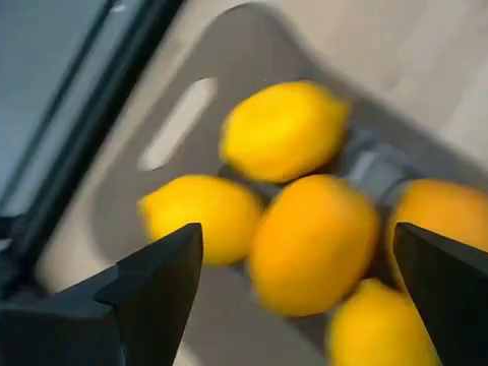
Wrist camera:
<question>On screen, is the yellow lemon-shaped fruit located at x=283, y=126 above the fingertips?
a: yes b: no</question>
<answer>a</answer>
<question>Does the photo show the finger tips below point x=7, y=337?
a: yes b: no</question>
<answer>b</answer>
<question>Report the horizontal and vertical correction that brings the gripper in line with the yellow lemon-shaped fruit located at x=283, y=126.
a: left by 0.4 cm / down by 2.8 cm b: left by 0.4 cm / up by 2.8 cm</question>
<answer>b</answer>
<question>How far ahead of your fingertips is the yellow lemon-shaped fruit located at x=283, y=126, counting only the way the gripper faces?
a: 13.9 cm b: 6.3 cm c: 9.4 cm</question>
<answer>b</answer>
